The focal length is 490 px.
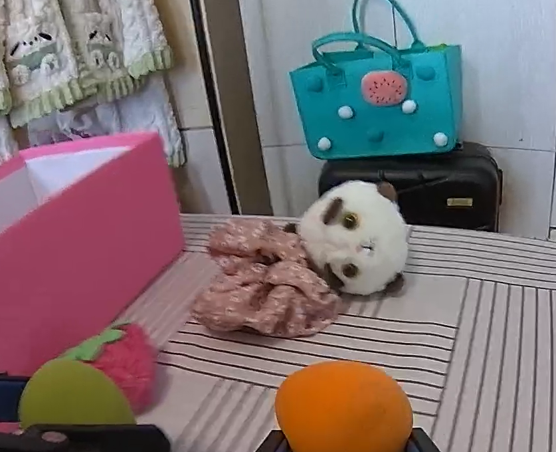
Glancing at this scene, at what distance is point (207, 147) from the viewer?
1.435 metres

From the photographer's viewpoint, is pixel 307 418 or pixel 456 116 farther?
pixel 456 116

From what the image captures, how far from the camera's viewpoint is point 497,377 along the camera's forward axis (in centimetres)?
24.6

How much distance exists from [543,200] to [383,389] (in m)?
1.083

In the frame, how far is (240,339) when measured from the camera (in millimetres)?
316

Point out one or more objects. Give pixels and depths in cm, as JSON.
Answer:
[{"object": "fleecy jacket", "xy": [51, 2], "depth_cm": 99.8}, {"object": "orange egg-shaped sponge", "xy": [345, 419], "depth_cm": 12.4}]

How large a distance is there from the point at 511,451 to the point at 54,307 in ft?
0.948

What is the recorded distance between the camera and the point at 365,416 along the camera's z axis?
12.4 centimetres

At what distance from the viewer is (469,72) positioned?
38.72 inches

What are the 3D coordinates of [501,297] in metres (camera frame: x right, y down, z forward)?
(0.151, 0.045, 0.311)

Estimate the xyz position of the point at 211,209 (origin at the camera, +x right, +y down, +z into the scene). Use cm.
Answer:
(-20.4, -5.3, 152.4)

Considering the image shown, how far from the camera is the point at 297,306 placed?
0.304 meters

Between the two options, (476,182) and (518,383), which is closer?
(518,383)

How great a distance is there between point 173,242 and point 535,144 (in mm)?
887

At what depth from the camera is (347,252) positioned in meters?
0.308

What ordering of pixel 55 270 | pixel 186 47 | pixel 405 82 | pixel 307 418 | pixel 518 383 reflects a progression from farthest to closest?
pixel 186 47, pixel 405 82, pixel 55 270, pixel 518 383, pixel 307 418

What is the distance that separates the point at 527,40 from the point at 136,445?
1.052m

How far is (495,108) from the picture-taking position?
3.261 feet
